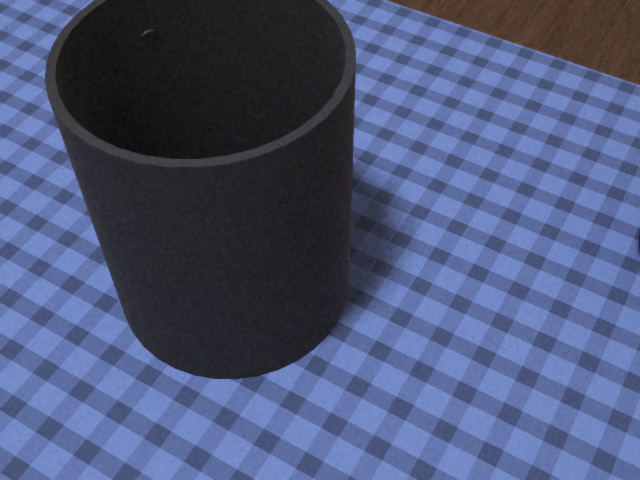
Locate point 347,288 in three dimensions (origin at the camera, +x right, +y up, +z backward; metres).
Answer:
(0.011, -0.019, -0.324)

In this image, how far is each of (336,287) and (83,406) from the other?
101 mm

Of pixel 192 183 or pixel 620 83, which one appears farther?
pixel 620 83

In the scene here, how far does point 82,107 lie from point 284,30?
0.072m

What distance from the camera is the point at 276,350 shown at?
297 millimetres

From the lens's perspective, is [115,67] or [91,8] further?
[115,67]

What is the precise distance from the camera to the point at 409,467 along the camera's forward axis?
28.4cm

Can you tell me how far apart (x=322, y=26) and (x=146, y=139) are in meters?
0.087

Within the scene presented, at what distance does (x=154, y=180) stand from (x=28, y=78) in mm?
223

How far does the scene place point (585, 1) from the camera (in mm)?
1931

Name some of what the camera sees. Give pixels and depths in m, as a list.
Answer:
- mug (221,224): 0.236 m

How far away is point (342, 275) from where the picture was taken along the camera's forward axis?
0.304 metres

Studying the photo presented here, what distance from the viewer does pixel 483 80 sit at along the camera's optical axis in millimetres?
407

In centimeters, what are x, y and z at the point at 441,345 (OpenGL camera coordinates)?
(4.6, -4.0, -31.4)

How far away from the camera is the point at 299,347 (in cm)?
30.4

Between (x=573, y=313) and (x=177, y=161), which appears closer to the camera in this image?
(x=177, y=161)

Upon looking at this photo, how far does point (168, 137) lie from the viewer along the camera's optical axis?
321mm

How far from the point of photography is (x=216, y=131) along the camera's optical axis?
0.328 meters
